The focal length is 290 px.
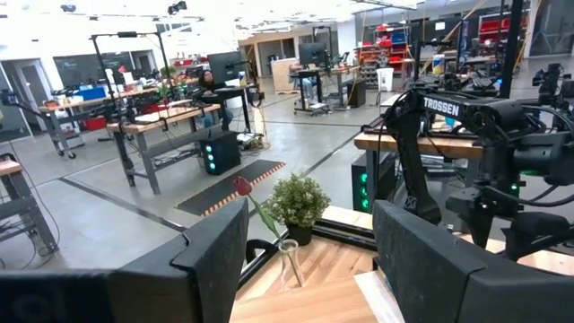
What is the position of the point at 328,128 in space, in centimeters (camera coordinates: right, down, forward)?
(71.3, -62.6, 520.4)

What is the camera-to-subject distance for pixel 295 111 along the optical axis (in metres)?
6.316

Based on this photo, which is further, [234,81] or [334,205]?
[234,81]

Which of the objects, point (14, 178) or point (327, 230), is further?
point (14, 178)

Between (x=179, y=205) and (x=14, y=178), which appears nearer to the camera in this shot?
(x=14, y=178)

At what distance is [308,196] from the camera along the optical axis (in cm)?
82.0

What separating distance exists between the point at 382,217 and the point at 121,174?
4858 millimetres

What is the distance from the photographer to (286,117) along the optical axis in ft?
20.031

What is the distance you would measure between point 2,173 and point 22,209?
34.6 centimetres

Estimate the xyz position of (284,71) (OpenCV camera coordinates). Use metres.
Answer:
(-0.083, -1.869, 5.871)

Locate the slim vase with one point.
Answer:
[289, 260]

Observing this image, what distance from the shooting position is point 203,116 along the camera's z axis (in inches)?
161.94

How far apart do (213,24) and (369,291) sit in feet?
19.009

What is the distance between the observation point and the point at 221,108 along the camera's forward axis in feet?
13.976

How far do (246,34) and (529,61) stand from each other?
15.877 feet

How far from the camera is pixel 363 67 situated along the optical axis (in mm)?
5432

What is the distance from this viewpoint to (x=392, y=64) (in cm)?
525.3

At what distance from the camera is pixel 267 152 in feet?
14.424
